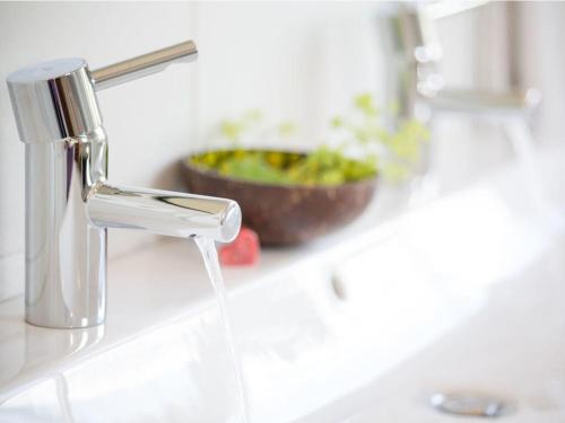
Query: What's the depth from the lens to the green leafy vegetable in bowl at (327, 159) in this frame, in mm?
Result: 1124
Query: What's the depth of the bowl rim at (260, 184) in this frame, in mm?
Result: 1053
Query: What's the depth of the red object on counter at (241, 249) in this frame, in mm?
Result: 1048
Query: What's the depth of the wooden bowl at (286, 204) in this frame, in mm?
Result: 1056
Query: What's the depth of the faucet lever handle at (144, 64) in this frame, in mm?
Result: 895
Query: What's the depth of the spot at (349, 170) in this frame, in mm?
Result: 1128
